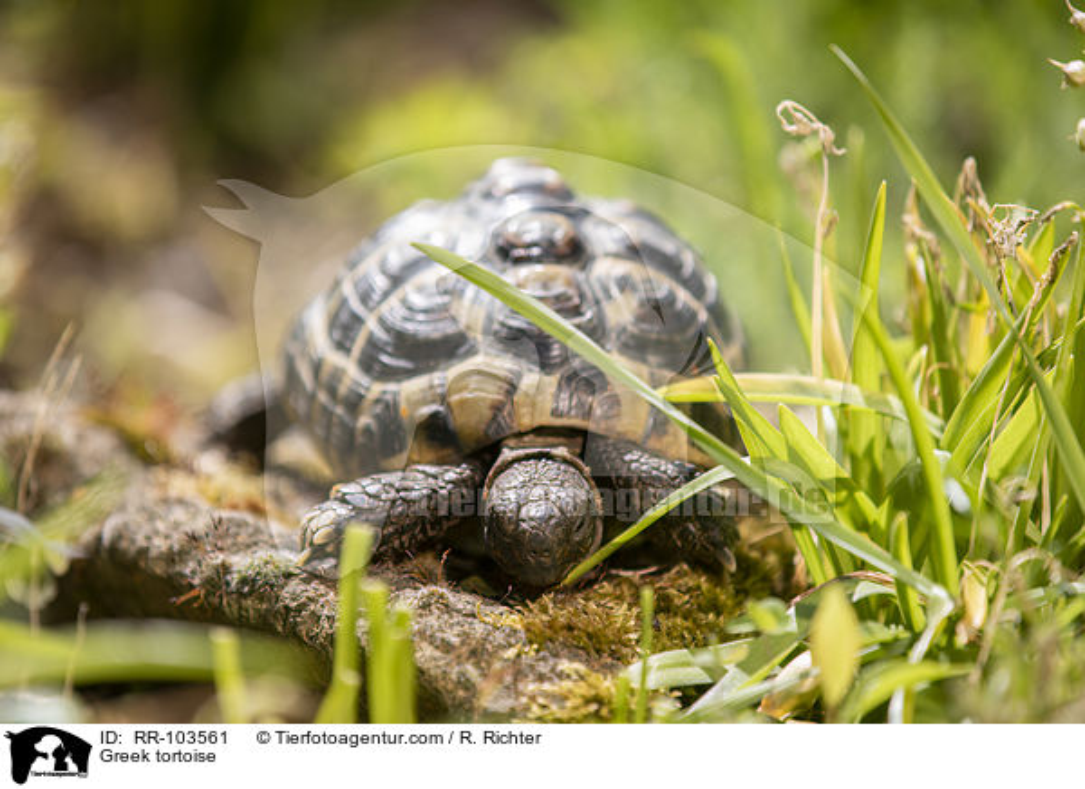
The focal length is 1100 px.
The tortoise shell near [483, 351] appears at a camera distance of twenty-nine centimetres.
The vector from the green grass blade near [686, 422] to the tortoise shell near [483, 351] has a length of seven centimetres.
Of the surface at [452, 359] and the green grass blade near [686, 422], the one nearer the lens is the green grass blade near [686, 422].
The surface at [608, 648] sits twenty-six centimetres from the camera.
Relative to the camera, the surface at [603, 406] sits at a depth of twenty-eight centimetres.
